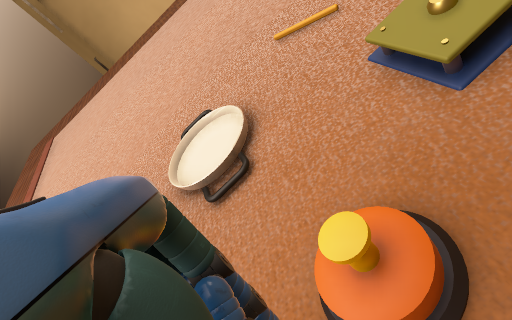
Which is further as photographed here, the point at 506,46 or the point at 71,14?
the point at 71,14

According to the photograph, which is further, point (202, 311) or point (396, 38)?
point (396, 38)

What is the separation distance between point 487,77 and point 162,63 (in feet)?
3.08

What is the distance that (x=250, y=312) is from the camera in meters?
0.15

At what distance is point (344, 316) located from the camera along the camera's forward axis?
8.73 inches

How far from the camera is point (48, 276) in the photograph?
0.06m

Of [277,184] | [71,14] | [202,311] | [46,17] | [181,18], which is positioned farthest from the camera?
[71,14]

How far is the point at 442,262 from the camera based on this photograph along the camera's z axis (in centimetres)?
22.4

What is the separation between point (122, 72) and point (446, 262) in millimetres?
1418

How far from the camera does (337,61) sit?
0.46 meters

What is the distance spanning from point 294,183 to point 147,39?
141.7 cm

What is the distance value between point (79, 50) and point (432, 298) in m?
2.79

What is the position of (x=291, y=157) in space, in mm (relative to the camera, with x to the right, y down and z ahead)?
(43, -3, 400)

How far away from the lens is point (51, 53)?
2.27m

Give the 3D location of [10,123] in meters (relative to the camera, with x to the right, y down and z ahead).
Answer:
(-1.754, -0.261, 2.380)

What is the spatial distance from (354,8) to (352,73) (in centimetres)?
15.6

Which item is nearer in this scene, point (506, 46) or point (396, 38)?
point (506, 46)

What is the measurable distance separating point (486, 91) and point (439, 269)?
17.2 cm

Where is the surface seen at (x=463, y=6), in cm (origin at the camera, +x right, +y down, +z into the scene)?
(19.9, -14.7, 32.0)

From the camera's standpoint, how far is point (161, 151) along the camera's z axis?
0.66 meters

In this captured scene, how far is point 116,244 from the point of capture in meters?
0.09

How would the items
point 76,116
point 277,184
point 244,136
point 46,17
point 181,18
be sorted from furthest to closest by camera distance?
1. point 46,17
2. point 76,116
3. point 181,18
4. point 244,136
5. point 277,184

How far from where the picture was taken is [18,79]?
7.465ft
